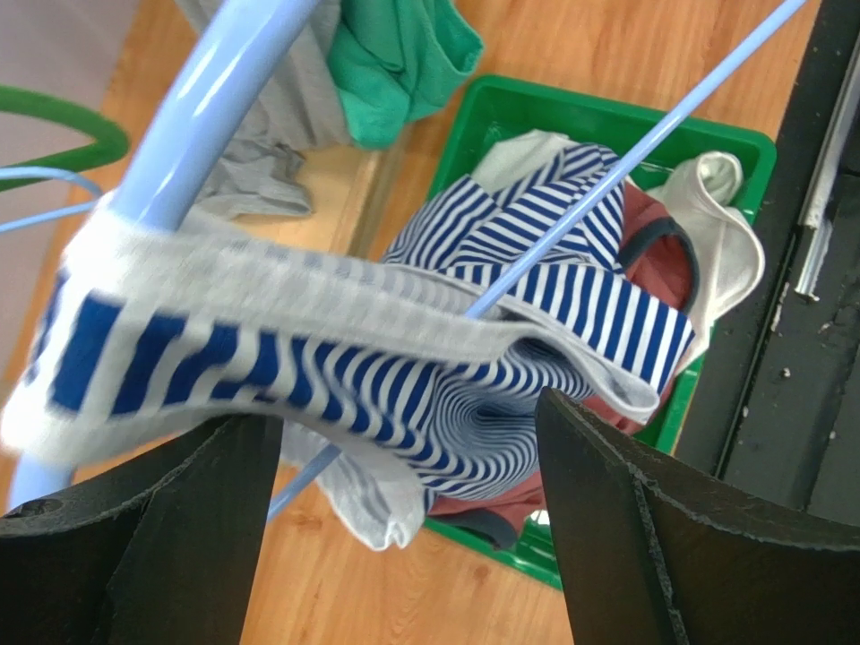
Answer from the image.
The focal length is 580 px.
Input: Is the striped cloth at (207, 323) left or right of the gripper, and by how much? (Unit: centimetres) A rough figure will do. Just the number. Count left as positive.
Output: 3
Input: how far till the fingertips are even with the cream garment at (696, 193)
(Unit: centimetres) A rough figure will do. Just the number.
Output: 26
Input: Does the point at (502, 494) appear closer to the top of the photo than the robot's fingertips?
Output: No.
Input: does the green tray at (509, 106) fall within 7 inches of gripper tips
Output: No.
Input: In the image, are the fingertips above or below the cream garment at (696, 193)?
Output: Below.
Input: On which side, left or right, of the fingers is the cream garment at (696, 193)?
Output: right
